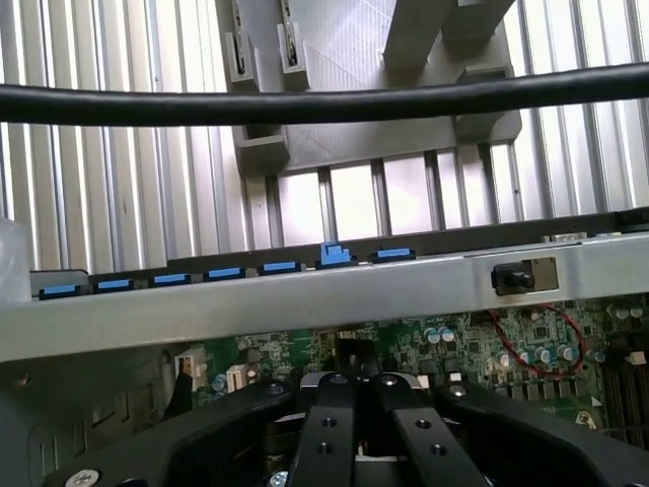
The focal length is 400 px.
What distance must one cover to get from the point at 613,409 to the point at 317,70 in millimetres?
306

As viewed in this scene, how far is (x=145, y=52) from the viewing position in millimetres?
299

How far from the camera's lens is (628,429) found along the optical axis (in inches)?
10.16

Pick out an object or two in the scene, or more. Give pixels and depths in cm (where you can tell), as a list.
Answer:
- black cable (304,101)
- motherboard (406,345): 26.6 cm
- case wall (304,294): 11.8 cm

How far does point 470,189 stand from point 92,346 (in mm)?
256

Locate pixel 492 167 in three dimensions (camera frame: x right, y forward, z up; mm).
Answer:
(123, 291, 59)

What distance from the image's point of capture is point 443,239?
0.276m

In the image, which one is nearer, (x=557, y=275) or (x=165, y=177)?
(x=557, y=275)

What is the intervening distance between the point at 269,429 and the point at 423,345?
184 mm

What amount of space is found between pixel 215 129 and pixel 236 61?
5.2 centimetres

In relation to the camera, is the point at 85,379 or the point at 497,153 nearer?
the point at 85,379

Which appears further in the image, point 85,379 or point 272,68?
point 272,68

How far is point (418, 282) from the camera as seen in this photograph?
11.8cm

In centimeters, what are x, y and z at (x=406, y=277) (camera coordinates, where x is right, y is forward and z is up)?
(2.4, 11.8, -0.9)

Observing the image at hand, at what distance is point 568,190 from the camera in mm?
289

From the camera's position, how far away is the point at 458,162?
0.956 feet

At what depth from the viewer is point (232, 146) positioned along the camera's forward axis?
11.64 inches

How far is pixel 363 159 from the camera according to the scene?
29.0cm
